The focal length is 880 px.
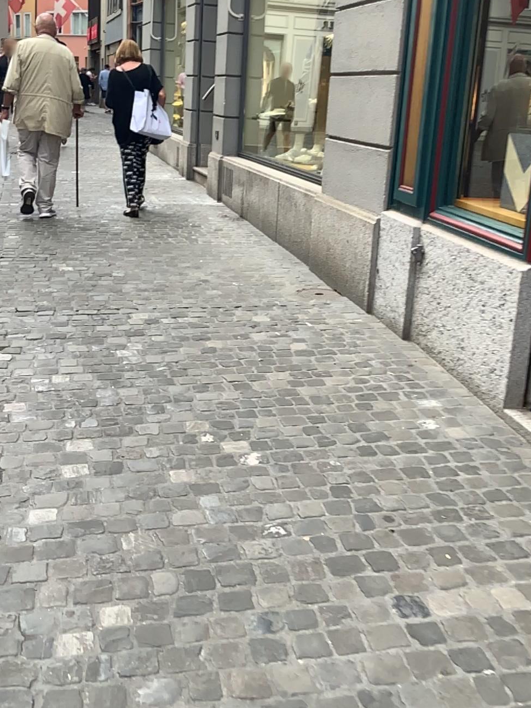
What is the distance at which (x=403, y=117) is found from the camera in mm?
4343

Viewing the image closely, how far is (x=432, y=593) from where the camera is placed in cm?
235

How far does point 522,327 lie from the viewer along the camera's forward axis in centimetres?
347

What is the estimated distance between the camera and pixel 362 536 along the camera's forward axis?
2.62 m

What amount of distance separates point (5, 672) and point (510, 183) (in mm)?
3300

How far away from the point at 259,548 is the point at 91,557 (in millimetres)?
467

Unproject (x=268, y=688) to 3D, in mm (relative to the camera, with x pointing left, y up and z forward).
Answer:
(-7, -735, 1973)

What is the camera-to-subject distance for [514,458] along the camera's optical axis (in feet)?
10.4

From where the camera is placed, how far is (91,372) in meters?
3.88

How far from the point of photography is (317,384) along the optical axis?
12.7 ft

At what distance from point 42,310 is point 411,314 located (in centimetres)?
197

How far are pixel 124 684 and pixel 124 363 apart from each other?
7.11 feet

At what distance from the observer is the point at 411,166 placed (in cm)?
435

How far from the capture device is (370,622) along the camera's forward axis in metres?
2.22

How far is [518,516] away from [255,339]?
1957 millimetres

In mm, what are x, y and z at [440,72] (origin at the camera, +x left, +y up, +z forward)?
(-857, 1377, 4199)

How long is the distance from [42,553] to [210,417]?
3.65 feet

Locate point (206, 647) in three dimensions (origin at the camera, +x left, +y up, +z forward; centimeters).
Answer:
(14, -69, 210)
